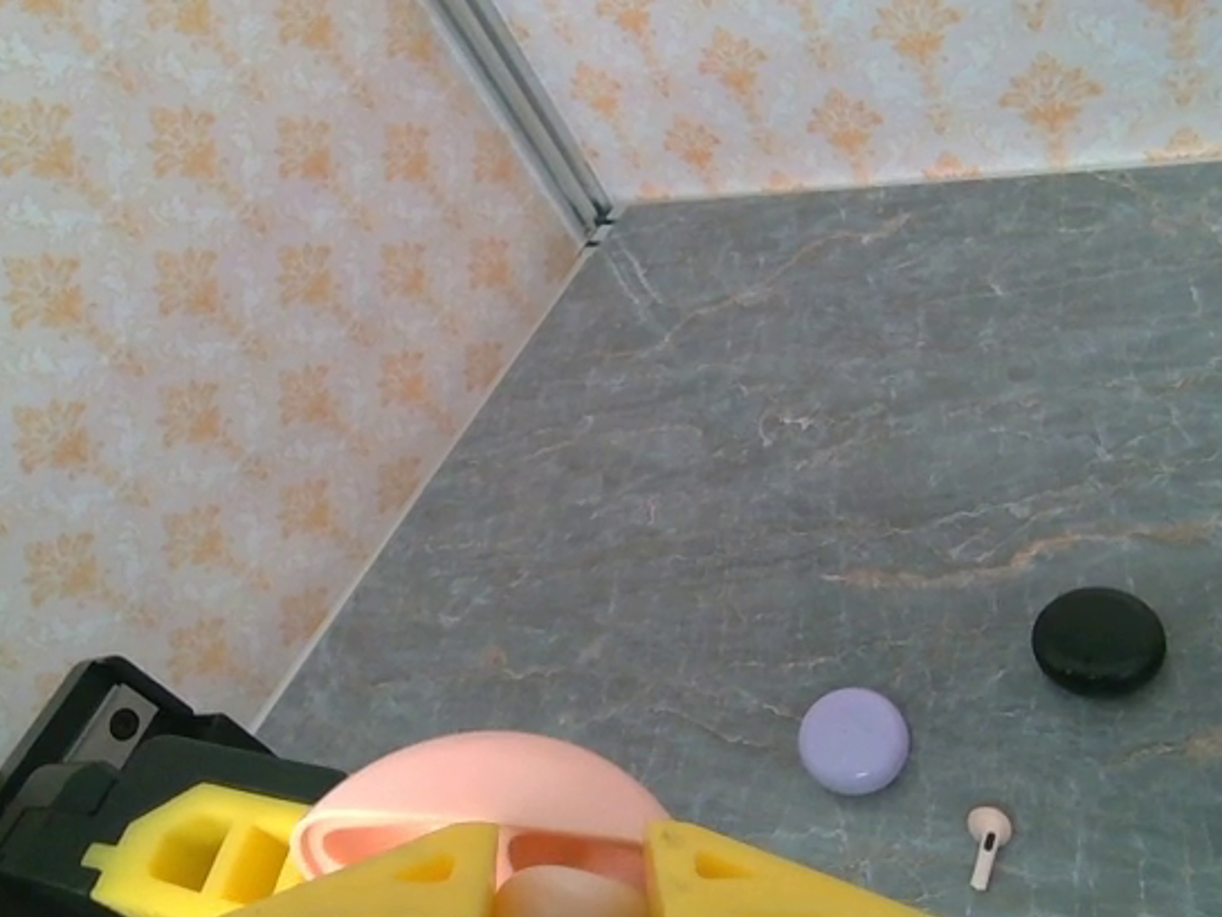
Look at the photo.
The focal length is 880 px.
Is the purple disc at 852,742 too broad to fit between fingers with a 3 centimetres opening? yes
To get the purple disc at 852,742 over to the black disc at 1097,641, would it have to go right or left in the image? right
